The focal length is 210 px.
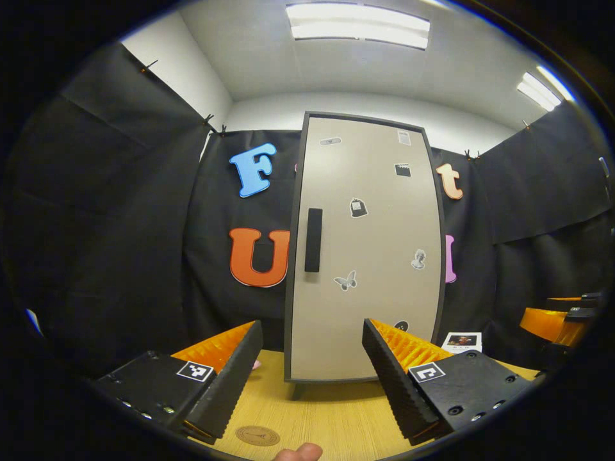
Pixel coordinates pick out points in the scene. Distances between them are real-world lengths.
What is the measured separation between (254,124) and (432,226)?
177.4 centimetres

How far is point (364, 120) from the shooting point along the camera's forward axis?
0.517 metres

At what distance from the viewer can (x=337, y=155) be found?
48.3cm

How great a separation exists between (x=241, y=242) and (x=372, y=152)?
0.676m

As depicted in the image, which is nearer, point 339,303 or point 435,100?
point 339,303

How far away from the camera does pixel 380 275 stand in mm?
422

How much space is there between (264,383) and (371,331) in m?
0.583

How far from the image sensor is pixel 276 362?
598mm

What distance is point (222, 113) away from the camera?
1610mm

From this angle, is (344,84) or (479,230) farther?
(344,84)

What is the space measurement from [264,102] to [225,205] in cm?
152.1

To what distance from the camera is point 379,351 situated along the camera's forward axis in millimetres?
102

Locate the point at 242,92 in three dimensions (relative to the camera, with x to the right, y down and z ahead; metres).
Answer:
(-0.726, -1.683, 1.658)

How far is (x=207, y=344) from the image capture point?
0.098 meters

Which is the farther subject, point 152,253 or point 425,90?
point 425,90

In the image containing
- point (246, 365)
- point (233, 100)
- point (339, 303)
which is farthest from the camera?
point (233, 100)

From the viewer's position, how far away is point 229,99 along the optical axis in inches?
65.18

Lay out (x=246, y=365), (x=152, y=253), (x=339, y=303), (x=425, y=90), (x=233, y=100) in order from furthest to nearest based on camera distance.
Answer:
1. (x=233, y=100)
2. (x=425, y=90)
3. (x=152, y=253)
4. (x=339, y=303)
5. (x=246, y=365)

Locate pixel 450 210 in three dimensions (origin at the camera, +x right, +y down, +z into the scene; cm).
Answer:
(78.1, -12.8, 92.3)

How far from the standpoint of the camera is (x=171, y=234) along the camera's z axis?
2.587 ft

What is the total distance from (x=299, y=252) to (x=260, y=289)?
1.665ft

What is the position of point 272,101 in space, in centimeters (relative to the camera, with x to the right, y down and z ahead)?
(-37.2, -147.4, 167.0)

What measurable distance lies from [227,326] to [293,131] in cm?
123.0
